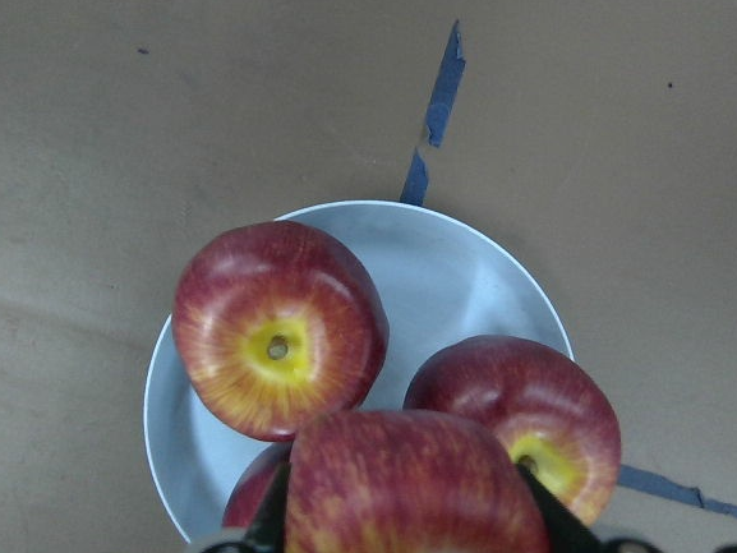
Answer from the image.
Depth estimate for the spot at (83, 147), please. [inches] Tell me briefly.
The spot at (83, 147) lies at roughly 9.7in from the camera.
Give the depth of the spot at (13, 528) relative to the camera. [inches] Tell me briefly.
In this image, the depth of the spot at (13, 528) is roughly 10.3in.
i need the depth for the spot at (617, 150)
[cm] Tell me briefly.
Relative to the camera, the spot at (617, 150) sits at a depth of 26.1cm.
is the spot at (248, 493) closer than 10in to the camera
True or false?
true
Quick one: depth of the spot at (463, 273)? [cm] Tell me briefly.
Seen from the camera, the spot at (463, 273) lies at a depth of 25.4cm.
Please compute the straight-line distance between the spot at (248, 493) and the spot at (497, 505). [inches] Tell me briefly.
The 3D distance between the spot at (248, 493) and the spot at (497, 505) comes to 4.7in.
